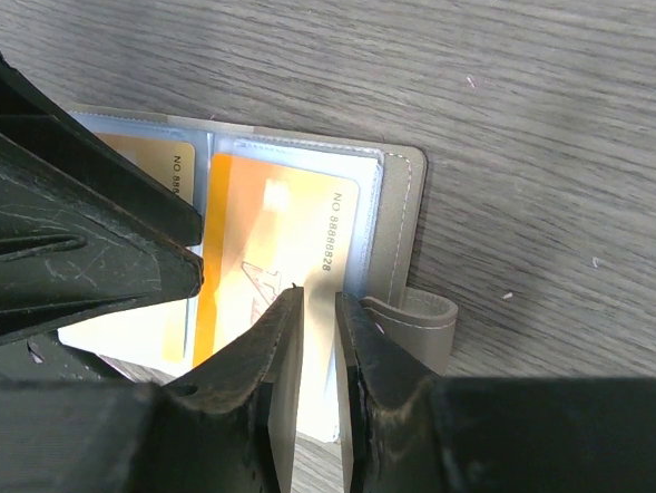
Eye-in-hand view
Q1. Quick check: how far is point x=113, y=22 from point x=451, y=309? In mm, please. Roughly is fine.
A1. Looks like 168 mm.

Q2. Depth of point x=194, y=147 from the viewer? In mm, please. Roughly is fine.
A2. Roughly 167 mm.

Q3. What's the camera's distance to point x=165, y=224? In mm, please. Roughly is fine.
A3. About 166 mm.

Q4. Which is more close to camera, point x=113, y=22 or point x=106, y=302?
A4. Going with point x=106, y=302.

